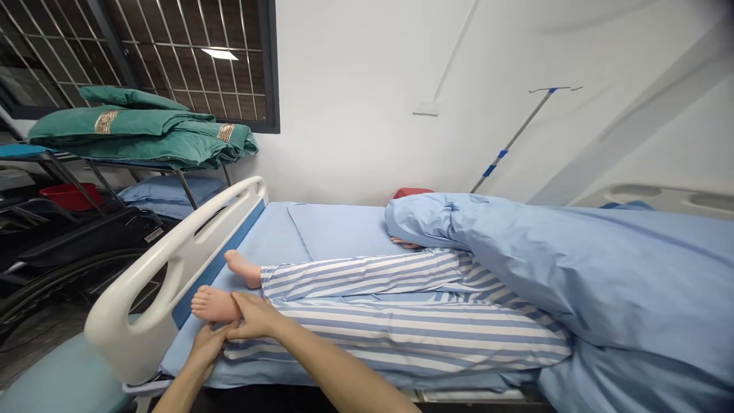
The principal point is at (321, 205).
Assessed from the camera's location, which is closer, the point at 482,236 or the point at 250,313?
the point at 250,313

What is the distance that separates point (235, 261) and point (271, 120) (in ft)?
4.04

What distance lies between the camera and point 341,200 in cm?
154.4

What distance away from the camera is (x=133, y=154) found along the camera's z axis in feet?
2.93

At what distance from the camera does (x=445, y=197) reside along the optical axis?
2.368ft

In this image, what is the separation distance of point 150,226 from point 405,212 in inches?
71.21

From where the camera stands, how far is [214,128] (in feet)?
3.16

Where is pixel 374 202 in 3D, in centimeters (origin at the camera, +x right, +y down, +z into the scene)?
(46.8, -3.9, 156.7)

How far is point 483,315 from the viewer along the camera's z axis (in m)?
0.42

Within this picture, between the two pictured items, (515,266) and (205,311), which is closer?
(205,311)

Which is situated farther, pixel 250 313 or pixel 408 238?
pixel 408 238

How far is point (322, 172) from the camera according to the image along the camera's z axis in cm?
139.6

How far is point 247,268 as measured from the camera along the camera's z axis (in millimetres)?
510

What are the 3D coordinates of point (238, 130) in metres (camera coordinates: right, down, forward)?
(-0.493, -0.596, 1.060)

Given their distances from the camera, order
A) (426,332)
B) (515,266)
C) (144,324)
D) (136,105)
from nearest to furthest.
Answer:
(144,324), (426,332), (515,266), (136,105)

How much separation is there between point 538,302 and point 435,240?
0.950 ft

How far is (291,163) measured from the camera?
1374 mm

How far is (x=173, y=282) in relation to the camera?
41.4cm

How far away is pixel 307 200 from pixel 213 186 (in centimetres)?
74.3

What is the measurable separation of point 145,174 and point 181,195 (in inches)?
28.90

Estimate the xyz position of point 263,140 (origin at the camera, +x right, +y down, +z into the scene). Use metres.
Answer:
(-0.429, -0.636, 1.318)

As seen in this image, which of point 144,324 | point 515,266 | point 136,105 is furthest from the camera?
point 136,105

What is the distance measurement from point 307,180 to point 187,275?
1.14m
